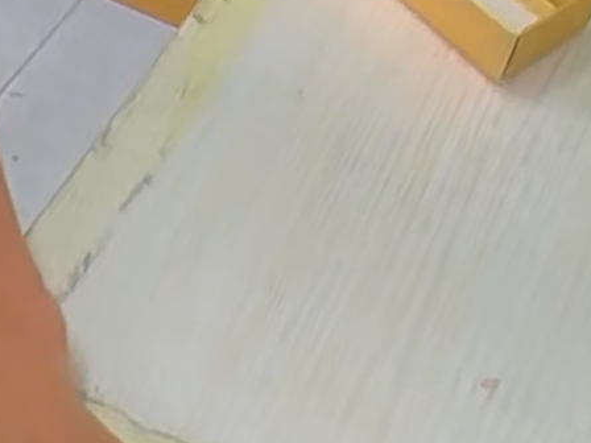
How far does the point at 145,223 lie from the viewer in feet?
1.121

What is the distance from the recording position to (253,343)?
12.59 inches

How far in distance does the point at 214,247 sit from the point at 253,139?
0.167ft

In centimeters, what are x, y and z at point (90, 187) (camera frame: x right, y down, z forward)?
(-7.4, -1.2, 34.8)

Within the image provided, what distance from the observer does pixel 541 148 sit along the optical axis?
0.382 m

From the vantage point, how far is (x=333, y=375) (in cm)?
31.8

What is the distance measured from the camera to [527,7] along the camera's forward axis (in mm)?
428

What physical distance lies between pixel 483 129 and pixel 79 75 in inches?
36.59

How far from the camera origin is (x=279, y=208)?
35.4cm

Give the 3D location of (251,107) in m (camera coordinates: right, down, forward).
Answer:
(-0.017, -0.045, 0.379)

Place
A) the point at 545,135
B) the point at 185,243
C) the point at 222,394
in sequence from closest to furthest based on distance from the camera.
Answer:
the point at 222,394, the point at 185,243, the point at 545,135

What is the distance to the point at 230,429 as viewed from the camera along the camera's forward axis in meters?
0.302

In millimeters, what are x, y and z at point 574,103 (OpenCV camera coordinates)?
(113, -48, 397)

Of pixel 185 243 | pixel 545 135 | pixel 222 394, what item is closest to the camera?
pixel 222 394

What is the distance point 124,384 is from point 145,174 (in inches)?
3.23

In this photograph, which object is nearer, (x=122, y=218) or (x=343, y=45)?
(x=122, y=218)

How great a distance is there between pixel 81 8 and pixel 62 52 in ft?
0.518

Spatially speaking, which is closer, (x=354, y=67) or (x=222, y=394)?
(x=222, y=394)

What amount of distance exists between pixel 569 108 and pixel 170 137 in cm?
16.0

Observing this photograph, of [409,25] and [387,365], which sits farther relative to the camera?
[409,25]

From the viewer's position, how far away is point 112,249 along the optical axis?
1.092ft

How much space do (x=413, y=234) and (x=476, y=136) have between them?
0.174 ft

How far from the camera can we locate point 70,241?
335mm
